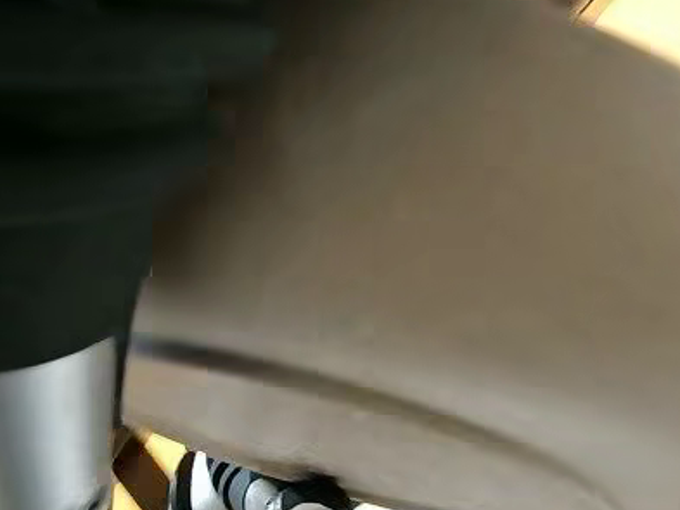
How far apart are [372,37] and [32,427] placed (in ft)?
0.240

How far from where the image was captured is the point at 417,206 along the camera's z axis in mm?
91

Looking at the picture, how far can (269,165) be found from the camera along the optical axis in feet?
0.285

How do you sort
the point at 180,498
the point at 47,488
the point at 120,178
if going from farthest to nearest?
the point at 180,498 > the point at 47,488 > the point at 120,178

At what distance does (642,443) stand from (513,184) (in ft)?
0.211

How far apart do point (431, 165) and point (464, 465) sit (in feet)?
0.305

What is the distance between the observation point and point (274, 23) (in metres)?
0.078

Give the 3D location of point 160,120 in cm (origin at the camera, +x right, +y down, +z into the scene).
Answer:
(-2.0, -1.5, 6.2)

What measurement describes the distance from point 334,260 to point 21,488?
6.0 centimetres

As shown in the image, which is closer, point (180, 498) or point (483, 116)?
point (483, 116)

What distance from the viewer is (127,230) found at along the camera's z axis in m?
0.067

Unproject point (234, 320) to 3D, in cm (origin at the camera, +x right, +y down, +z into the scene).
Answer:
(-1.9, 1.2, 9.8)

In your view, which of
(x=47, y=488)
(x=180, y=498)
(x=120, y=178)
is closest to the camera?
(x=120, y=178)

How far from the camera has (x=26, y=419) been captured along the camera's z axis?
7.6 centimetres

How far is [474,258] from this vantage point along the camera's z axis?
93 millimetres

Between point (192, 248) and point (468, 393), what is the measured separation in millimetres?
57

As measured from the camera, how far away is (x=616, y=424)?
0.106 metres

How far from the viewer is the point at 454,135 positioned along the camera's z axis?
0.081 metres

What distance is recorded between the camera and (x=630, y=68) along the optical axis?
0.264ft

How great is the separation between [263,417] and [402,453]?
0.039 meters

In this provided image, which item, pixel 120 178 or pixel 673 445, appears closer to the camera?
pixel 120 178

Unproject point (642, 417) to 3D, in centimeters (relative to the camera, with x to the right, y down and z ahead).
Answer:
(5.9, 3.2, 10.5)
